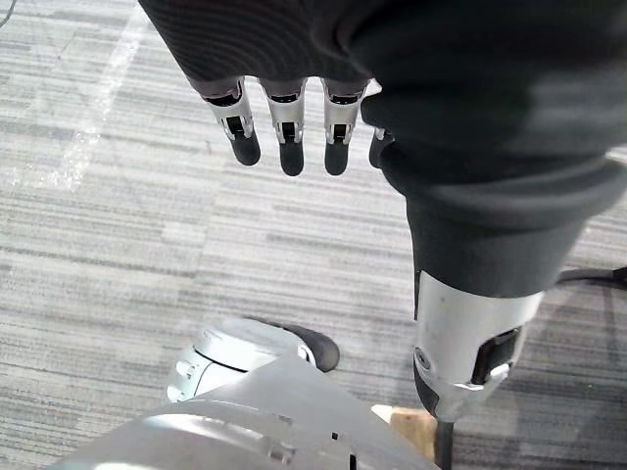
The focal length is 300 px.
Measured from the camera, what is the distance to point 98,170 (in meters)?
0.589

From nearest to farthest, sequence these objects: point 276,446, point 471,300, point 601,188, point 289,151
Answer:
point 601,188
point 471,300
point 276,446
point 289,151

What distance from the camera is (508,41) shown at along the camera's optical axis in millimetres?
44

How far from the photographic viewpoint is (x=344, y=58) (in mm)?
70

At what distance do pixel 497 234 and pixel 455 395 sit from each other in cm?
7.0

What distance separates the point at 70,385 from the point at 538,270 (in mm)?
634

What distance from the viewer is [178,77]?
2.249 ft

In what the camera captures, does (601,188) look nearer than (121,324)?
Yes

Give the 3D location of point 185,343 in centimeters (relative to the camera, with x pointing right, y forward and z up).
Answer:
(-22.5, 49.0, -16.3)

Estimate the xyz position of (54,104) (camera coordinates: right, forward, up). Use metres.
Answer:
(-0.576, 0.635, 0.302)

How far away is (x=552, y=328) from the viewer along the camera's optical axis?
1.730ft

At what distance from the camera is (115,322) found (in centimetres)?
49.8

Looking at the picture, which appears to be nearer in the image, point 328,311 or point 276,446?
point 276,446

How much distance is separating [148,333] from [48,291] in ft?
0.639

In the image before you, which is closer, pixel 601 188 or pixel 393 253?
pixel 601 188

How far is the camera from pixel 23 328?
48.8 centimetres

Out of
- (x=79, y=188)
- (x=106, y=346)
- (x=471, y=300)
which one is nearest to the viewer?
(x=471, y=300)

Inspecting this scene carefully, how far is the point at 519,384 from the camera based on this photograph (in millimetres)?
496

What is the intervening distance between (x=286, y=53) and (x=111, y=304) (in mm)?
575

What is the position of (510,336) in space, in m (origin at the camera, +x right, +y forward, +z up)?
(0.053, 0.084, -0.026)

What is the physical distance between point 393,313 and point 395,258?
0.103m

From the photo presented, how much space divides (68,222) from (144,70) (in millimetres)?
390

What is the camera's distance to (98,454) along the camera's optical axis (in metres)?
0.124
